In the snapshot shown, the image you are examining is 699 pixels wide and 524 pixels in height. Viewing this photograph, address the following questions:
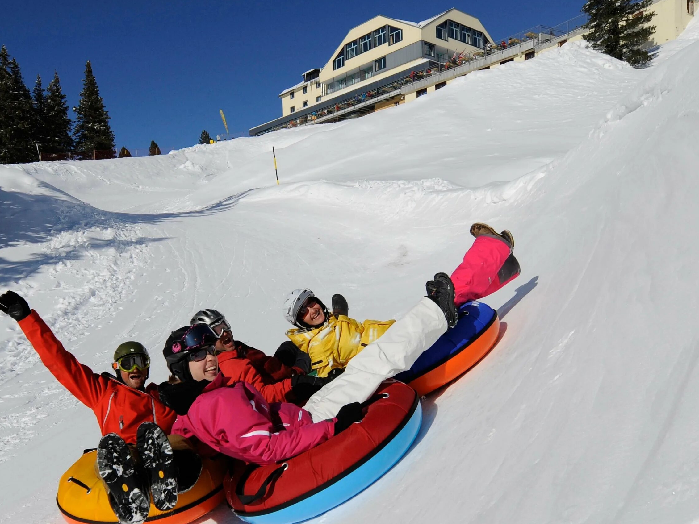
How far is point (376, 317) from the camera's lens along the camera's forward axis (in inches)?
272

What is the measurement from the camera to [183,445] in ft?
10.8

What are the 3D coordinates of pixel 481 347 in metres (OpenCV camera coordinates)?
(1.01, 0.66, 4.08)

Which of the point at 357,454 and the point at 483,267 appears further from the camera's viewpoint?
the point at 483,267

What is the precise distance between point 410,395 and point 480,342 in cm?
91

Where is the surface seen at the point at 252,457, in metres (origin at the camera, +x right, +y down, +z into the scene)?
(-0.56, 1.14, 3.00)

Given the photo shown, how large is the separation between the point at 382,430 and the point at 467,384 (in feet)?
3.35

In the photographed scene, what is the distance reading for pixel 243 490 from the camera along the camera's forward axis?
304 cm

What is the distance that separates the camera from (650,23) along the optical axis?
1310 inches

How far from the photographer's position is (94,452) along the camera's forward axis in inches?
145

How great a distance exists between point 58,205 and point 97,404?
11977 millimetres

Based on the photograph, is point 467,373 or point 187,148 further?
point 187,148

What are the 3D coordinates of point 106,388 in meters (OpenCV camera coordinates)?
(-1.64, 0.85, 3.44)

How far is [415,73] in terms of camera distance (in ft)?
132

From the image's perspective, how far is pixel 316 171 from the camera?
2025 centimetres

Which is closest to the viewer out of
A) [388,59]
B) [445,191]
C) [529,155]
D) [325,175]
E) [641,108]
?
[641,108]

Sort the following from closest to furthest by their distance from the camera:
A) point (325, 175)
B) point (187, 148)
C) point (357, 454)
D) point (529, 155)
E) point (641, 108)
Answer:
point (357, 454)
point (641, 108)
point (529, 155)
point (325, 175)
point (187, 148)

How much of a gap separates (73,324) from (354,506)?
22.5 ft

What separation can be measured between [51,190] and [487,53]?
31.7 m

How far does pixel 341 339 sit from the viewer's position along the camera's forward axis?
4.06m

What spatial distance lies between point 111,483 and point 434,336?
2.19 meters

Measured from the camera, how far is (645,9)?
32334mm
